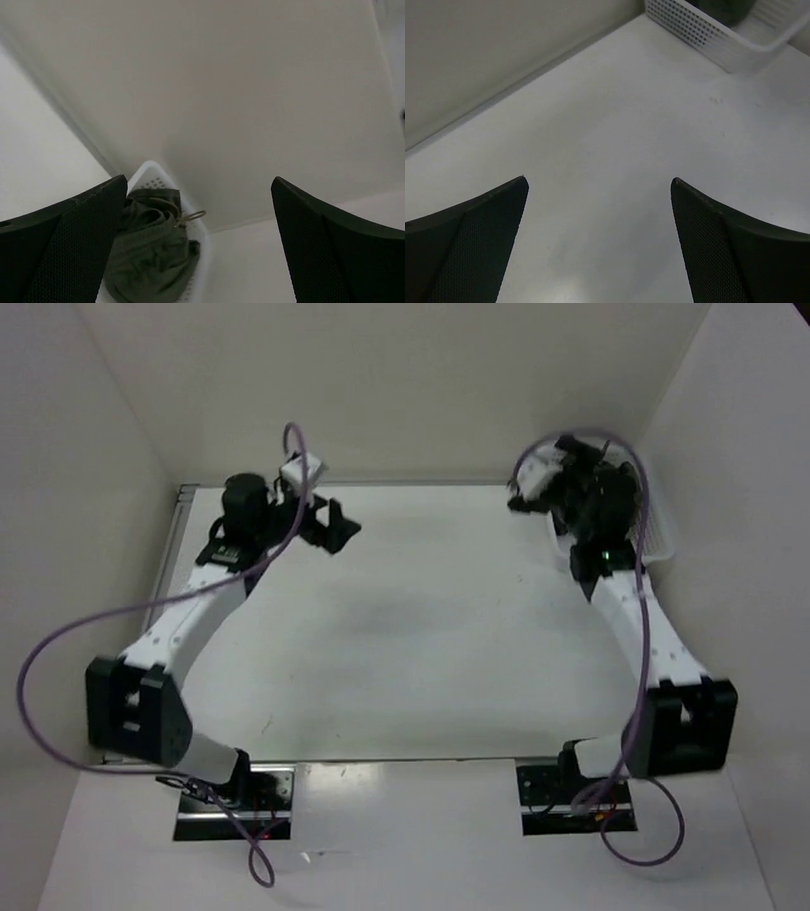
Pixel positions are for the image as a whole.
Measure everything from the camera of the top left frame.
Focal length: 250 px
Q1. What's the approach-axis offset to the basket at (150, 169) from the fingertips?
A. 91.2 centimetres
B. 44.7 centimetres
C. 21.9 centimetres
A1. C. 21.9 centimetres

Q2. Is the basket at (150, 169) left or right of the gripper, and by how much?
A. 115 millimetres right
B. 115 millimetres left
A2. B. 115 millimetres left

